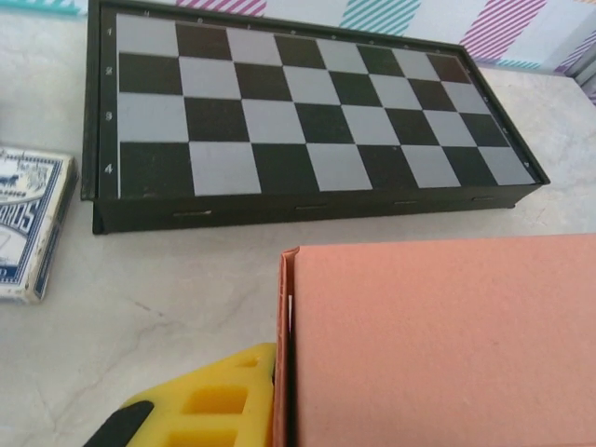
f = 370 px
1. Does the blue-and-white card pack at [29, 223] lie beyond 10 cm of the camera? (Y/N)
Y.
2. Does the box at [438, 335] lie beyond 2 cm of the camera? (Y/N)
Y.
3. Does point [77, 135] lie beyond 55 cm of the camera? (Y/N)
N.
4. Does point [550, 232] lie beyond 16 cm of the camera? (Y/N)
Y.
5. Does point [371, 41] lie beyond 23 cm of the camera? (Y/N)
Y.
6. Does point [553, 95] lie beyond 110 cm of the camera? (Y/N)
N.
